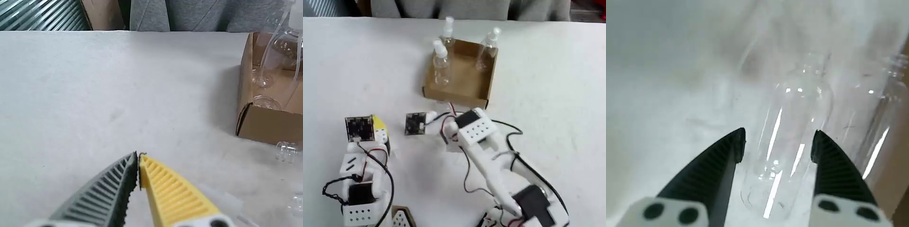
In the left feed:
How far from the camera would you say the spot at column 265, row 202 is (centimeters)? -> Roughly 18.7 cm.
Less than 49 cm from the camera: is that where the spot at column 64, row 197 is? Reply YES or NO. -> YES.
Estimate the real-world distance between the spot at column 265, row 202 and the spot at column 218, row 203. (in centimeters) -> Roughly 4.1 cm.
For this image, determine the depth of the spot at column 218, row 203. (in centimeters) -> Roughly 18.9 cm.
